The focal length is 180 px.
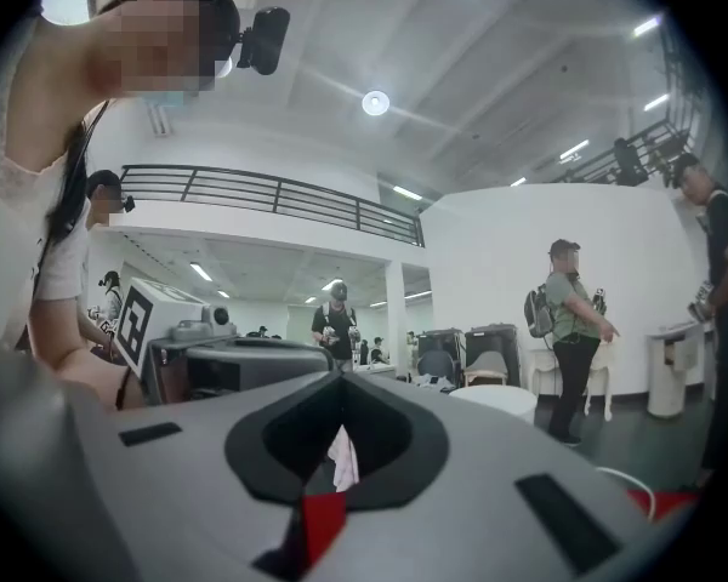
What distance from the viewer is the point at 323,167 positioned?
3.079 metres

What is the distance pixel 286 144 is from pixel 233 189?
150.0cm

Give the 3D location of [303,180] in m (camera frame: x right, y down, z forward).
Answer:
(-1.047, -1.972, 2.831)

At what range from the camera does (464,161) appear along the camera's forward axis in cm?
399.2

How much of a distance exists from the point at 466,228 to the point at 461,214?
1.016ft

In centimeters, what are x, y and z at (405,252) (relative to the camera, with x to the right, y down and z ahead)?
(77.4, -70.0, 329.8)

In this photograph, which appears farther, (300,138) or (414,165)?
(414,165)

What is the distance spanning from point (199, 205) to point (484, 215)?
4236mm

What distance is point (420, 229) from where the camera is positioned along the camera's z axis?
3728 millimetres

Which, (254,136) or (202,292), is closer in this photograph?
(254,136)

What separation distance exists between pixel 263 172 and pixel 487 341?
13.105 feet

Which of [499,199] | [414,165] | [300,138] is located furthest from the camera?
[414,165]

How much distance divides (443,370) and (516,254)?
1785mm

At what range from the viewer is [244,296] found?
187.55 inches

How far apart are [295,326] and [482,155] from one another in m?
7.020

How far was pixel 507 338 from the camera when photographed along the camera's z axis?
166.8 centimetres

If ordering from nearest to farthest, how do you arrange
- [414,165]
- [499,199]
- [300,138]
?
[499,199], [300,138], [414,165]

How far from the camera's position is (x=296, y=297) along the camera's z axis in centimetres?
502.7

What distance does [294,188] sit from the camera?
2.704m

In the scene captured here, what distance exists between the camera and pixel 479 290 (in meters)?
2.474

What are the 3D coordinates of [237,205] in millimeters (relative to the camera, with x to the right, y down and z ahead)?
(-1915, -1299, 2256)

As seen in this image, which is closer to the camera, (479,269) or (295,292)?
(479,269)

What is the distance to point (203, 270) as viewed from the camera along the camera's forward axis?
3029mm
